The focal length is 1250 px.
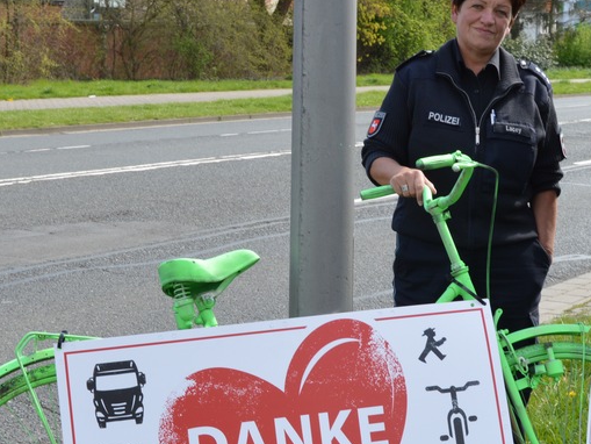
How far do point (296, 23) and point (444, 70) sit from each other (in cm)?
51

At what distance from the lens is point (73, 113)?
22.9 m

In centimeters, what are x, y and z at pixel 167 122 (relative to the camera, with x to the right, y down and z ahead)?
(-235, -182, 2305)

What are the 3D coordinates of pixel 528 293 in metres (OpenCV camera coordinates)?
(0.72, 0.22, 3.91)

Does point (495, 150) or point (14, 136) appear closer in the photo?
point (495, 150)

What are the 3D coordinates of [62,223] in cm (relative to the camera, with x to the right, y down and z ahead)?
(-200, 1, 1067)

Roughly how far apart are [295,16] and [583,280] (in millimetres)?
5306

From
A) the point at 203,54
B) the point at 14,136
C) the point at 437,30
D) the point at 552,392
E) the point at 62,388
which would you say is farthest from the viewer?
the point at 437,30

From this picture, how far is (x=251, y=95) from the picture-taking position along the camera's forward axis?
29911 mm

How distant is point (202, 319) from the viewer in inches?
130

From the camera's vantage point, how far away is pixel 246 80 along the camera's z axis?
35556 millimetres

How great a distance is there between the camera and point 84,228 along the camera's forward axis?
10452 millimetres

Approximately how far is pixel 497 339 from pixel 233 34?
34570mm

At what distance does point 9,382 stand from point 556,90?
3572 centimetres

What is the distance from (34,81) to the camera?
3241cm

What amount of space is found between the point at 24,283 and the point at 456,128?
4992mm

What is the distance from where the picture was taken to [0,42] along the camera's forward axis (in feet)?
104

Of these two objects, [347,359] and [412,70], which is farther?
[412,70]

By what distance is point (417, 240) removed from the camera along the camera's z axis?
12.6ft

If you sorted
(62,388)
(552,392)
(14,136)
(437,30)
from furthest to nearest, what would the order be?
(437,30) > (14,136) > (552,392) > (62,388)

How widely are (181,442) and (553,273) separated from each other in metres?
6.22

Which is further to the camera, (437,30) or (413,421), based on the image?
(437,30)

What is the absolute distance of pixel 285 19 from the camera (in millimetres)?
39865
